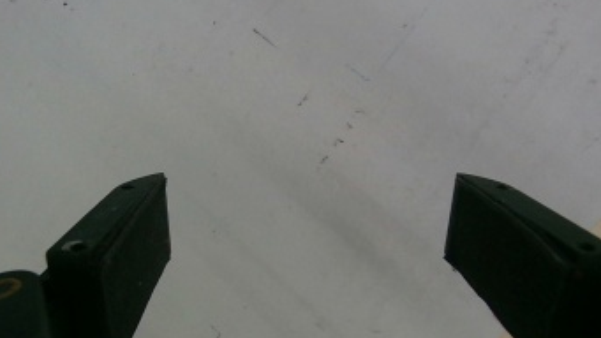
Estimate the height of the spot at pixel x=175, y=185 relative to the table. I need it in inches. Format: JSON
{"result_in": 0.0}
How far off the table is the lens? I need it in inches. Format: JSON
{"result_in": 7.7}
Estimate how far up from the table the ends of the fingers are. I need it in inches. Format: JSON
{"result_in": 3.2}
